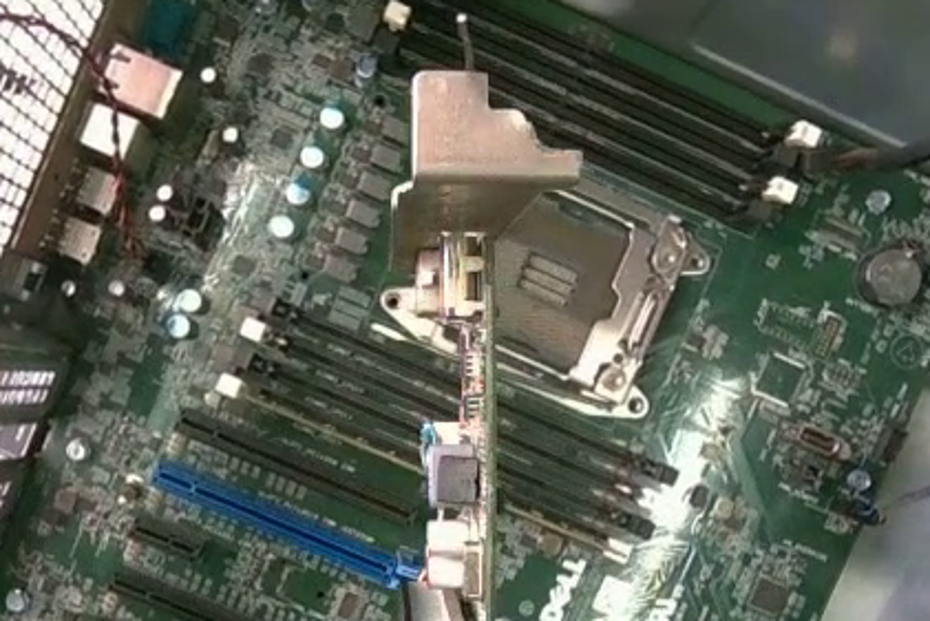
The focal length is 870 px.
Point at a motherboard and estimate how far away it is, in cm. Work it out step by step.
Location: (725, 319)
Edges: (71, 289), (839, 566)
Apparent span = √((839 - 71)² + (566 - 289)²) = 816 px
Actual span ≈ 29.3 cm
Depth = focal length × actual span / apparent span = 870 × 29.3 / 816 = 31.2 cm
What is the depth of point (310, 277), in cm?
30.6
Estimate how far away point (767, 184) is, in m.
0.294
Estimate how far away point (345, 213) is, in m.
0.304
